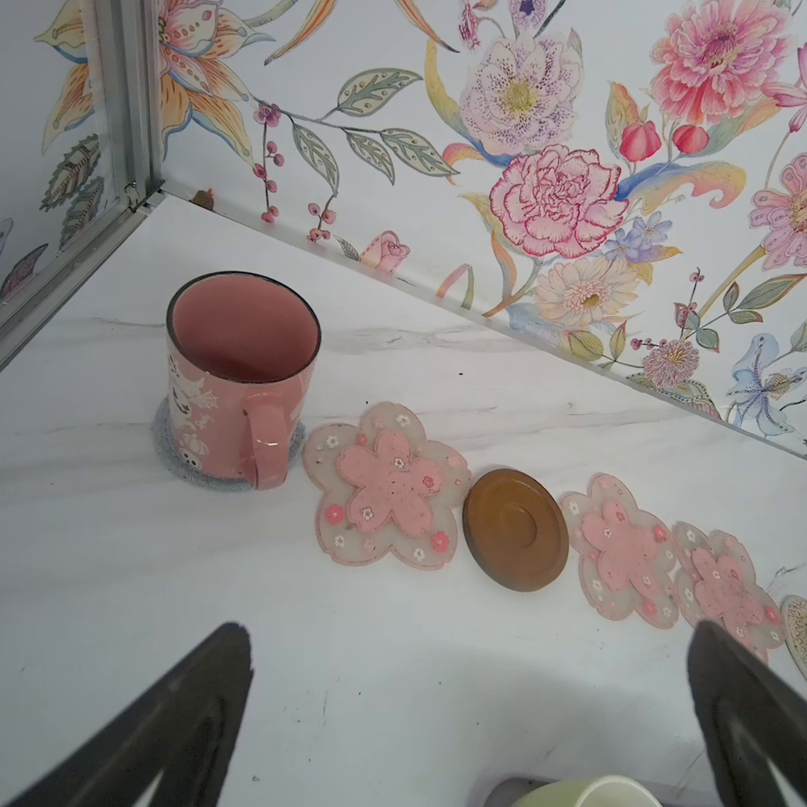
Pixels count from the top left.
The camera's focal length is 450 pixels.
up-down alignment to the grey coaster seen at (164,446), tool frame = down: 98 mm
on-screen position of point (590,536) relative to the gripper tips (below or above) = above
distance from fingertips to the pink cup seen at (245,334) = 294 mm
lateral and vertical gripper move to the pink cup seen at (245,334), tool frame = left: 157 mm, down: 23 mm
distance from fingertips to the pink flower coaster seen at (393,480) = 320 mm
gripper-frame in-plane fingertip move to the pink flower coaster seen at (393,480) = left: 64 mm, down: 160 mm
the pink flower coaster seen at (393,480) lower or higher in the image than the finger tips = higher
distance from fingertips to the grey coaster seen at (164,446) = 334 mm
